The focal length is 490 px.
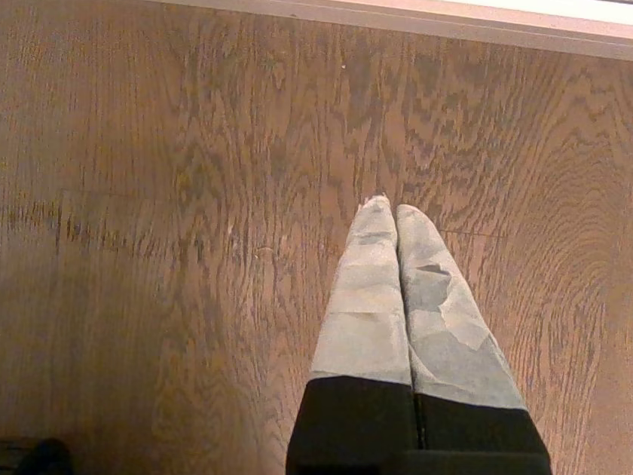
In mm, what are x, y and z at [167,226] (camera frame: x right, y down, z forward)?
(-169, -12, 567)

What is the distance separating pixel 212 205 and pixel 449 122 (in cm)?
28.6

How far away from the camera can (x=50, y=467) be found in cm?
52.6

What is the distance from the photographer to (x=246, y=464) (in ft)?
1.897

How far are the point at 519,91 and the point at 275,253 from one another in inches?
13.13

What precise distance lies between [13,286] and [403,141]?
478 millimetres

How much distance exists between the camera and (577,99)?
53.7cm

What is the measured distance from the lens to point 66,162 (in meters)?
0.568

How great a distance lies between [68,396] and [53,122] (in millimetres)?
316

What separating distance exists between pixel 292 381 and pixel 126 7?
1.524 feet

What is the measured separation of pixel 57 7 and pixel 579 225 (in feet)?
2.107

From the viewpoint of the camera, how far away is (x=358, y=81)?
0.549 m

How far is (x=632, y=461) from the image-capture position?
1.851 feet

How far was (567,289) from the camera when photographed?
553 mm

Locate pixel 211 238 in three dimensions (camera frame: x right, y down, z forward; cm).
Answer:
(-12.0, 0.2, 56.5)

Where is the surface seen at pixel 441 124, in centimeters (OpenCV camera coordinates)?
(14.2, -12.8, 54.6)

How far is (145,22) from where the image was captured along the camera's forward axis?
557 millimetres

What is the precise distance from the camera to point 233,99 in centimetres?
55.7
